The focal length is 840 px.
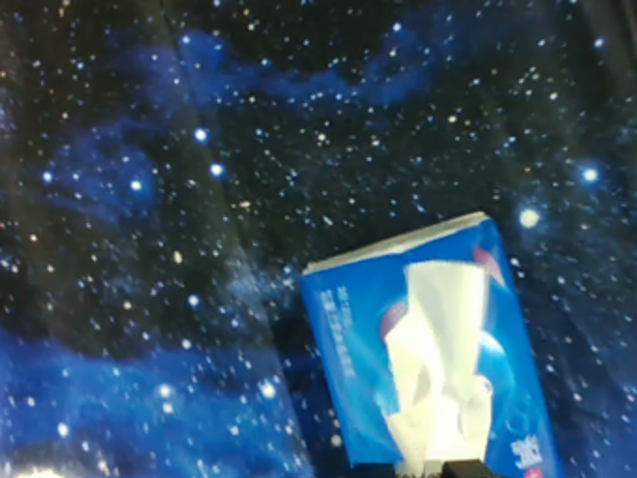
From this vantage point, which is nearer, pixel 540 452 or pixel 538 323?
pixel 540 452

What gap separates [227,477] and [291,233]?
0.420 ft

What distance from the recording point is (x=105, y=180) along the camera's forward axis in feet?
1.40

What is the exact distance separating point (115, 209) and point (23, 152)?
0.162 feet

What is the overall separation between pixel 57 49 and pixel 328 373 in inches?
7.86

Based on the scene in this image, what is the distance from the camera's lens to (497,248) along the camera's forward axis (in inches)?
14.91

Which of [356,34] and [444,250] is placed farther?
[356,34]

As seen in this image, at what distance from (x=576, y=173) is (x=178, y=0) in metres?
0.21

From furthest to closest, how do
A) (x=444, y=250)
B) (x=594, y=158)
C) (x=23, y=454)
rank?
(x=23, y=454), (x=594, y=158), (x=444, y=250)

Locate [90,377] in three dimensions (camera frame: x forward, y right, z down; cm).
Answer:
(43.5, -11.1, 6.9)

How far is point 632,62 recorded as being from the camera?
1.329 feet

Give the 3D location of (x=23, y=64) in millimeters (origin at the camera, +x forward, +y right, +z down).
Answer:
(423, -137, -82)

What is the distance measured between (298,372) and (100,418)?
100 millimetres

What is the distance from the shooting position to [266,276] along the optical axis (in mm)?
426

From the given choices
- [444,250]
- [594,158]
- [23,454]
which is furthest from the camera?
[23,454]

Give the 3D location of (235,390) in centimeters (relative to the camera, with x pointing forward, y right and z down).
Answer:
(43.2, -4.1, 7.6)

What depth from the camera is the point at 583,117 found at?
1.345ft

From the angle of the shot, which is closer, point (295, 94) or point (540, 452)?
point (540, 452)

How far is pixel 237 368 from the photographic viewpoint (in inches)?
16.97

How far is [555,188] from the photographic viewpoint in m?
0.41

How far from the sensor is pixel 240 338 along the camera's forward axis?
430 mm

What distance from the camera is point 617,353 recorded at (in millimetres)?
419

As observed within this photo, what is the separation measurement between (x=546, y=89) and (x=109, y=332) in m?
0.25
